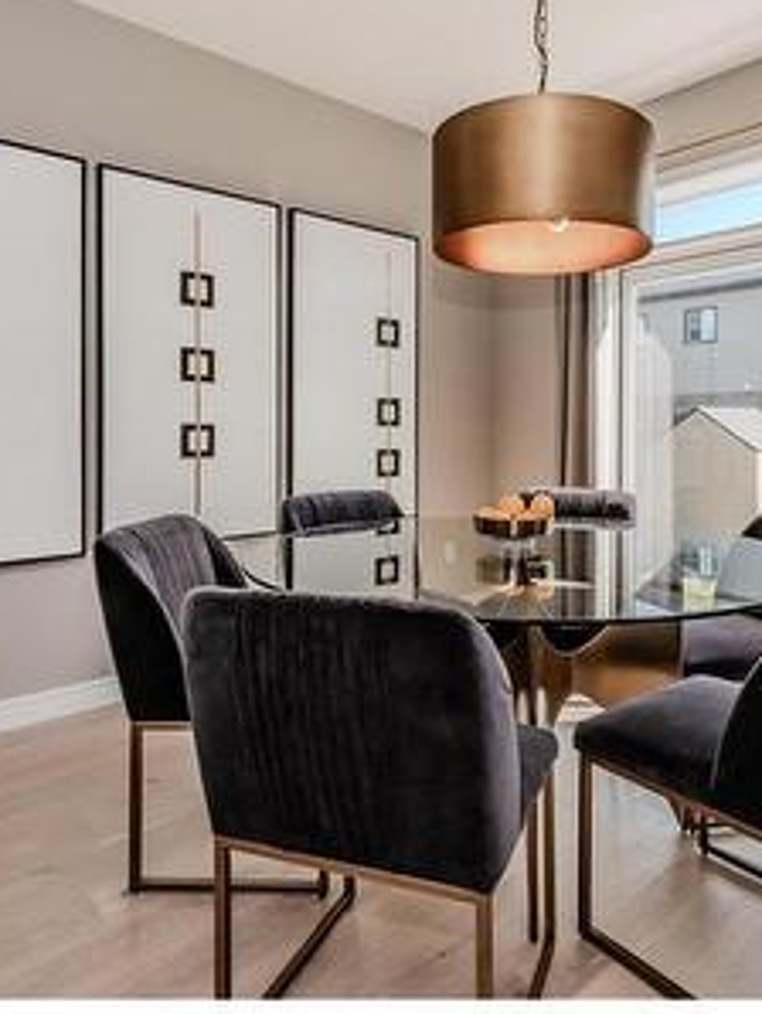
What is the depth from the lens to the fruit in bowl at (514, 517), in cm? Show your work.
Edge pixels: (472, 521), (555, 514)
Physical size across the view ≈ 23.0 cm
Size in the image = √((555 − 472)² + (521 − 514)²) = 83 px
Focal length ≈ 830 px
Distance = focal length × physical size / size in the image = 830 × 23.0 / 83 = 230.0 cm
